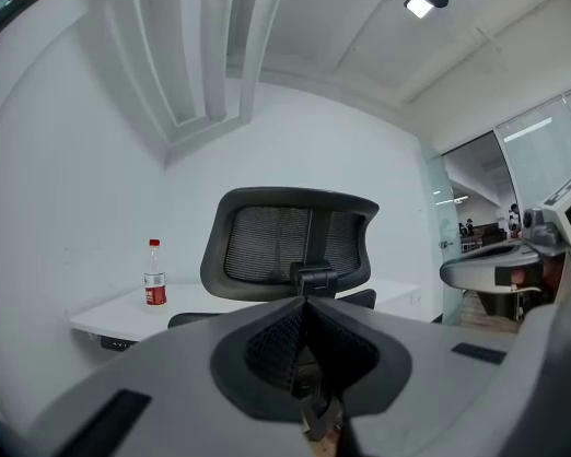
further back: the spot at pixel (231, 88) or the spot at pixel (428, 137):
spot at pixel (428, 137)
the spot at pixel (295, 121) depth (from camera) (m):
1.175
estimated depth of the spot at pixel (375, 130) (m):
1.413
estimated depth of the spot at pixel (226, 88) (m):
1.061
